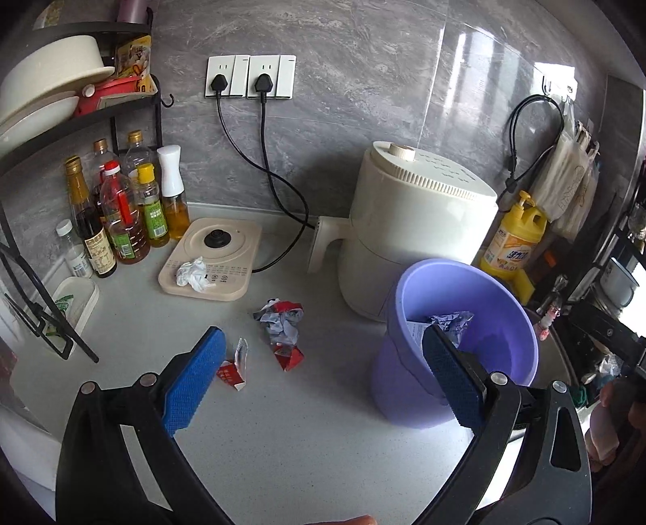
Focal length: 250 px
Estimate depth: the spot at [292, 105]. (in millimeters) Roughly is fine.
About 397 millimeters from the camera.
For this image, determine the depth of the spot at [525, 315]. (in millimeters) Roughly is fine.
Depth: 227 millimeters.
From the camera's point of view, is the spot at [291, 466] or the spot at [334, 198] farther away?
The spot at [334, 198].
Give the depth of the spot at [290, 328] relative to the camera. (in millimeters) Roughly is fine.
I'd say 341 millimeters.
distance from camera to the spot at [302, 292]? (in millimeters) Roughly is fine.
Its depth is about 439 millimeters.
Tell me the distance between the spot at [525, 315] and the spot at [302, 292]. (in millimeters) Roughly is fine.
~358 millimeters
Estimate how far from the lens the spot at [117, 300] is. (in millimeters) Roughly is fine.
It's about 338 millimeters away.
What's the spatial distance between the spot at [334, 198] and the spot at [290, 328]? (in millimeters) Roughly is fine.
My estimate is 300 millimeters.
